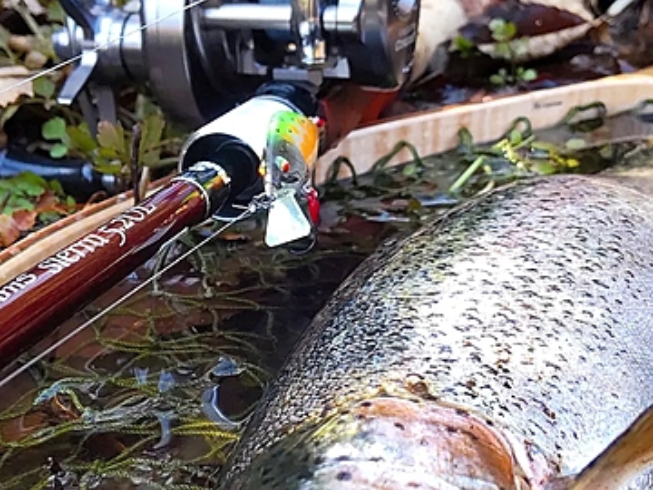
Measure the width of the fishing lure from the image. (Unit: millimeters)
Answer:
13 millimeters
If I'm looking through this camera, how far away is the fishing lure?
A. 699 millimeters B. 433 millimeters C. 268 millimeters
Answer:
B. 433 millimeters
